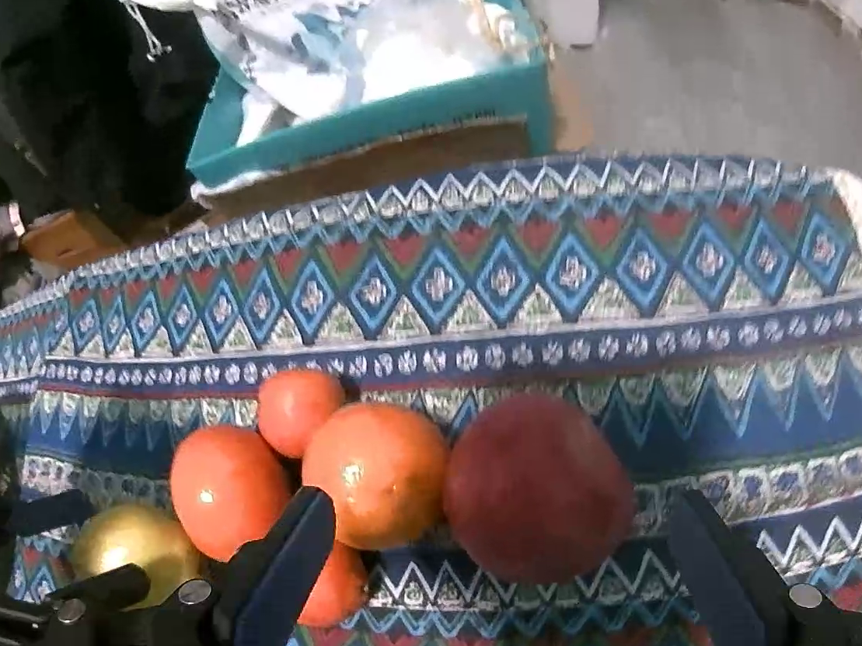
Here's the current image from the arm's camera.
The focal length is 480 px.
the dark red apple at <535, 493> distance to camera ... 150mm
the orange at <379, 458> z-depth ... 177mm
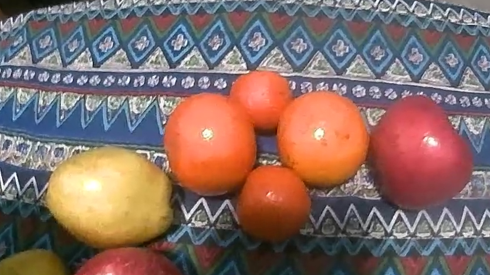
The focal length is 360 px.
the dark red apple at <419, 161> distance to camera ... 193mm
the orange at <321, 129> z-depth ... 215mm
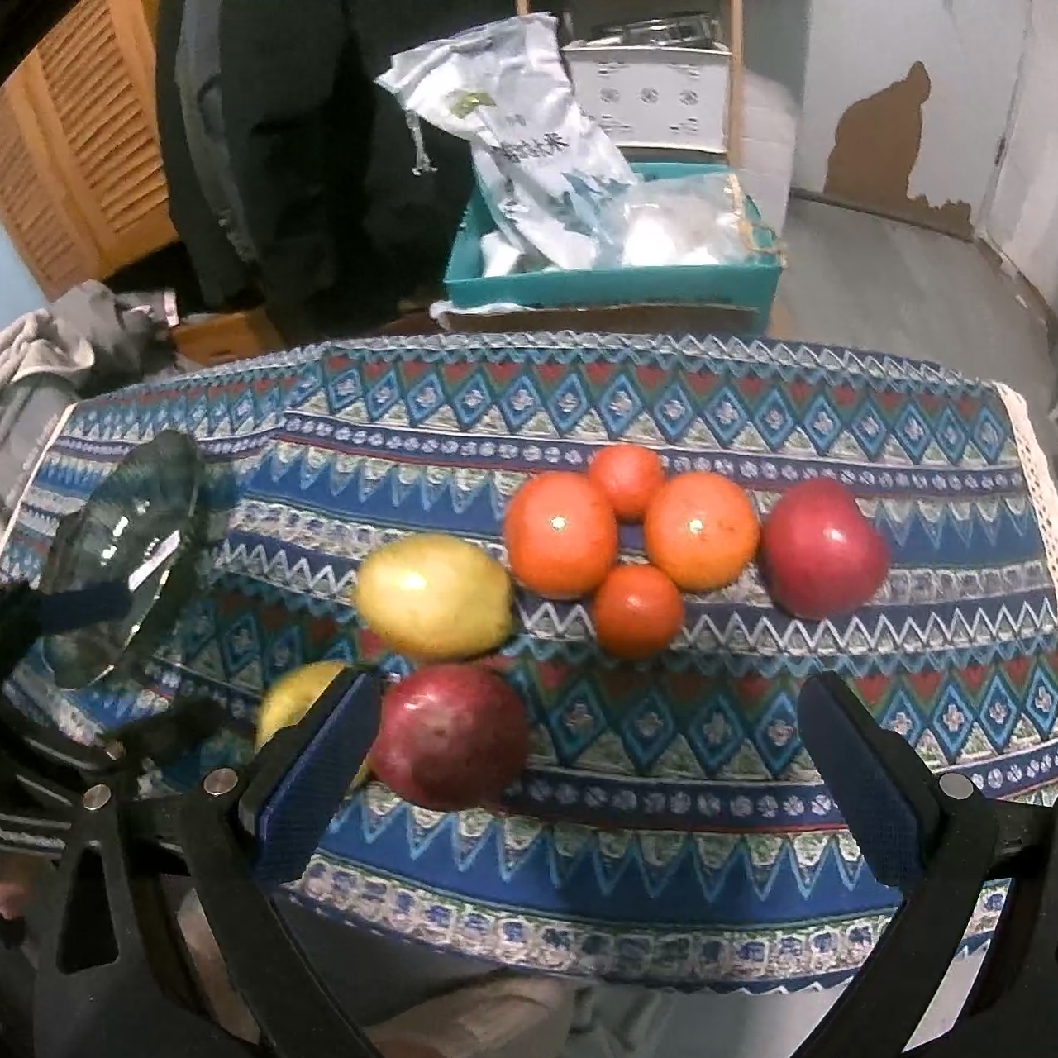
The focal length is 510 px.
the teal bin at <750, 285> distance to camera ... 462mm
the dark red apple at <823, 557> z-depth ... 227mm
